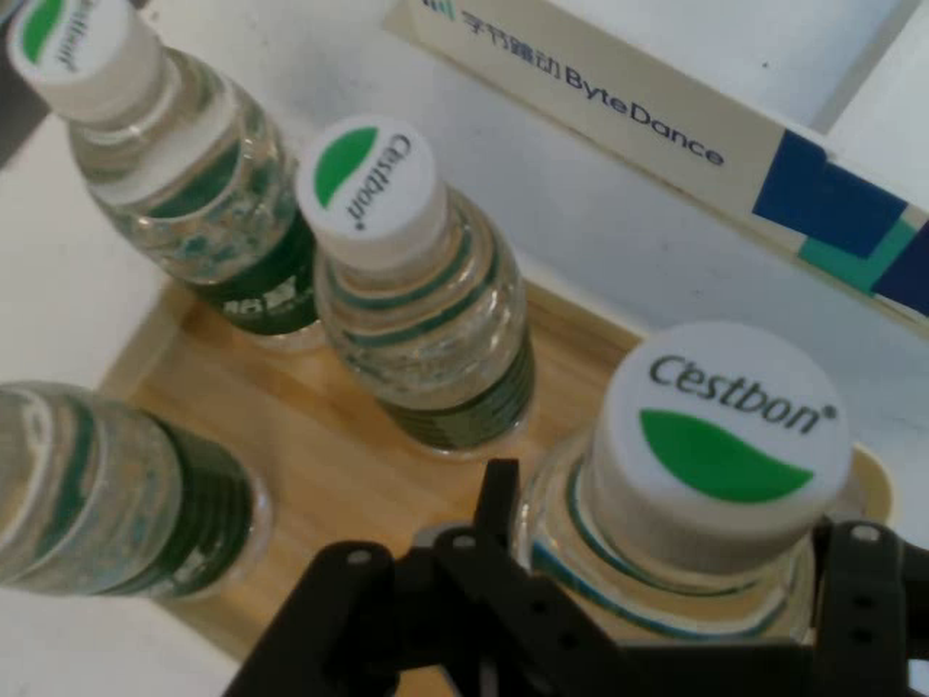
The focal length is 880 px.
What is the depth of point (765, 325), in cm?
35.9
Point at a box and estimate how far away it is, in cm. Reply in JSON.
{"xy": [588, 61], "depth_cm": 34.0}
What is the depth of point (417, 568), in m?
0.137
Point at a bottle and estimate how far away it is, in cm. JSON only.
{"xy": [185, 163], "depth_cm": 25.0}
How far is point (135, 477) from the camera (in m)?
0.251
